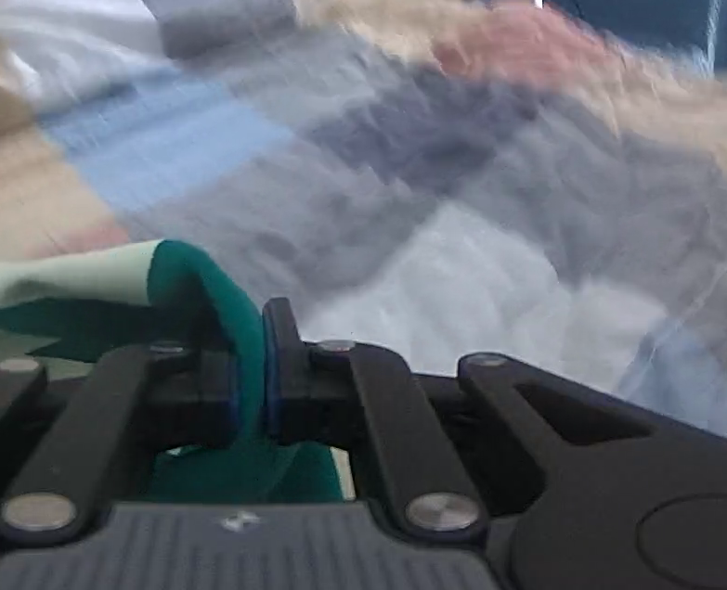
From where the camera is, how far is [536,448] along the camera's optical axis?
75 millimetres

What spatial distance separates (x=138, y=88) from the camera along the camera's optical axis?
63.0cm

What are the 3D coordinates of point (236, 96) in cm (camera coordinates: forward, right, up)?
(62.8, -12.0, 18.9)

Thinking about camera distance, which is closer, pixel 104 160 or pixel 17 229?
pixel 17 229

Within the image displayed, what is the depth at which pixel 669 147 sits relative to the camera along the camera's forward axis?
0.479m

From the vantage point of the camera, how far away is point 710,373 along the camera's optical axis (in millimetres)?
316

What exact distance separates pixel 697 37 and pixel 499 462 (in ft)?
4.042

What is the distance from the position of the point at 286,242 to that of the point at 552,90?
0.885 feet

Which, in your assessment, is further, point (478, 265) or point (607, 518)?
point (478, 265)

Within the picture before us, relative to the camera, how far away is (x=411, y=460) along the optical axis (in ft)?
0.238

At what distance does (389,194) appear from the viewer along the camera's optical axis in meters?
0.481

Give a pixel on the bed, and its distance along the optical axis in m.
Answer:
[511,151], 0.497 m

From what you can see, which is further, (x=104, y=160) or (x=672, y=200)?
(x=104, y=160)

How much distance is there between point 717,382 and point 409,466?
296mm

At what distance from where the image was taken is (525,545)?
0.199 ft

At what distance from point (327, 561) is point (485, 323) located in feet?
1.043

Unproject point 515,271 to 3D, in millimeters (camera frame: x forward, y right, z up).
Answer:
(399, 89, 12)

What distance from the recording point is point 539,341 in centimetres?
35.2
